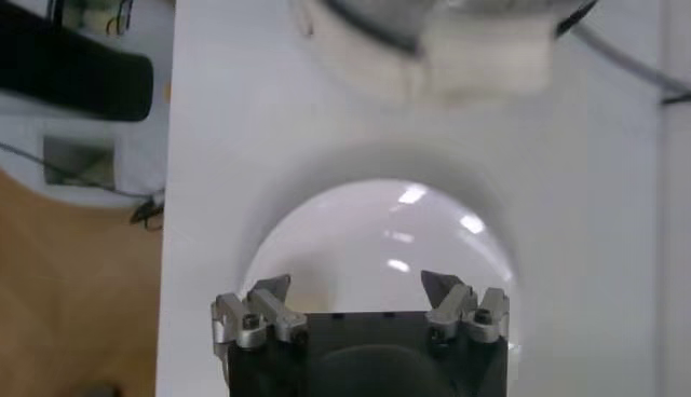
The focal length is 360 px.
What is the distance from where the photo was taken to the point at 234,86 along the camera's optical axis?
1.332 feet

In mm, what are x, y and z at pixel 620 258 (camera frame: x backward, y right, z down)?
(-438, 339, 67)

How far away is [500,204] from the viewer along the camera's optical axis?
0.428 meters

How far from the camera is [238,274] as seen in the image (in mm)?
399

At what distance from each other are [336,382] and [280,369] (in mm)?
24

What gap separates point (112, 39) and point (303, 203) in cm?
85.2

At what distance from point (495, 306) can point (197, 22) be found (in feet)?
1.399

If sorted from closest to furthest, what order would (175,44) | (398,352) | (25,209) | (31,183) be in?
(398,352) → (175,44) → (31,183) → (25,209)

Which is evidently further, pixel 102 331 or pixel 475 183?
pixel 102 331

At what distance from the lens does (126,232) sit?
1072 millimetres

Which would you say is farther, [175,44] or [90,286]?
[90,286]

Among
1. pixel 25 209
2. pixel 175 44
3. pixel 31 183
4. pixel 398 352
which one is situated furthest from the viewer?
pixel 25 209

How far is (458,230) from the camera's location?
40.2 cm

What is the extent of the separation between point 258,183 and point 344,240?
117 mm

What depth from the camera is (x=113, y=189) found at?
0.893m

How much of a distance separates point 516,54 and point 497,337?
0.170 m

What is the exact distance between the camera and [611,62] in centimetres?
44.5

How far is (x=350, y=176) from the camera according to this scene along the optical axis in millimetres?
414

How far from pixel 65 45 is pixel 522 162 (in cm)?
89.5

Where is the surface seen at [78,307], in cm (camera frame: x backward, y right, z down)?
(-106.5, -81.6, 31.2)

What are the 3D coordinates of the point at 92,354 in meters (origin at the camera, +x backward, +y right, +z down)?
(-1.068, -0.776, 0.454)

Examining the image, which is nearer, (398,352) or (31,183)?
(398,352)

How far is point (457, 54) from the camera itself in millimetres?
220
